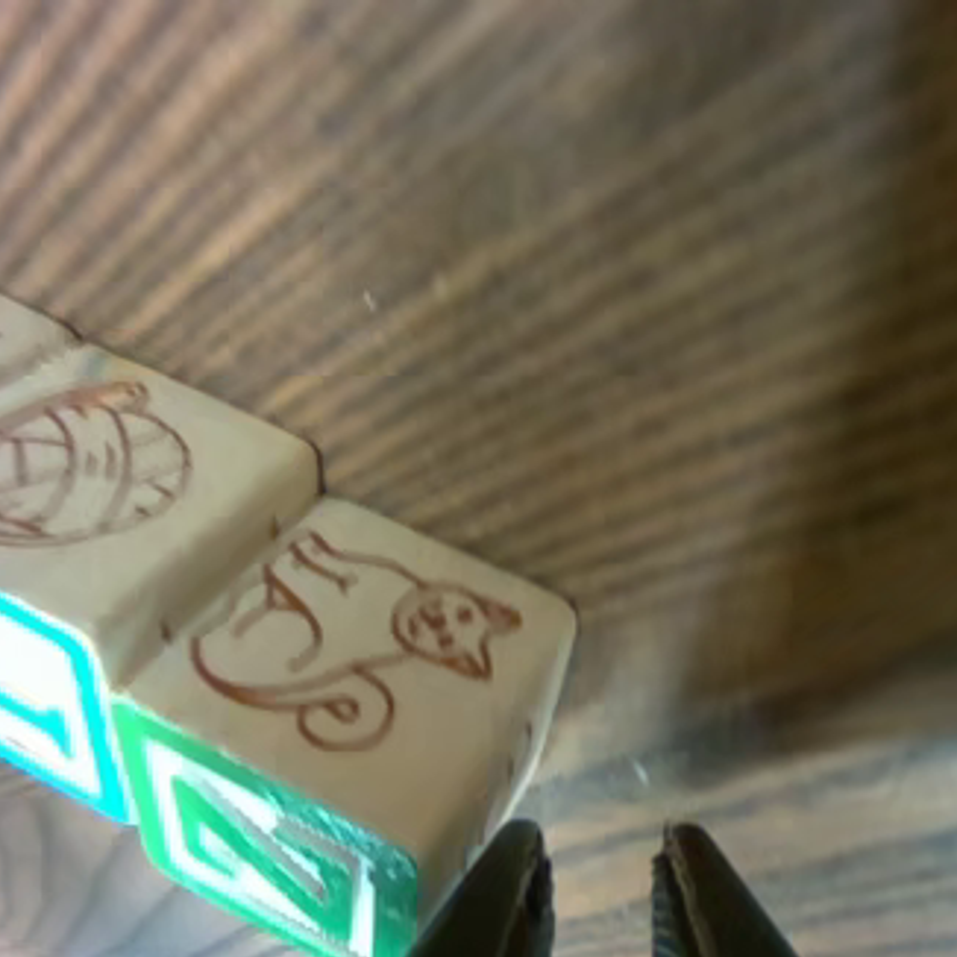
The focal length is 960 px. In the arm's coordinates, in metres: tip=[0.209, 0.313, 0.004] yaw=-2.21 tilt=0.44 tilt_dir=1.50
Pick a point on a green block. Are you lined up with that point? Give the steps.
Green block: at (248, 841)
Spot straight below the gripper: (642, 768)
Error right in the picture ≈ -0.026 m
Error up in the picture ≈ 0.013 m (measured in the arm's xy plane; from this camera angle, the point appears below the landing spot)
Picture right, in the arm's axes = (cos(yaw), sin(yaw)) = (cos(-2.21), sin(-2.21)) = (-0.597, -0.803)
Picture up, in the arm's axes = (-sin(yaw), cos(yaw)) = (0.803, -0.597)
Move = error right × picture right + error up × picture up = -0.026 × (-0.597, -0.803) + 0.013 × (0.803, -0.597) = (0.026, 0.013) m
New position = tip + move = (0.209, 0.313) + (0.026, 0.013) = (0.235, 0.326) m
Length of the move = √(0.026² + 0.013²) = 0.029 m
Lined up (within 0.02 m)? 0.029 ≥ 0.02, so no
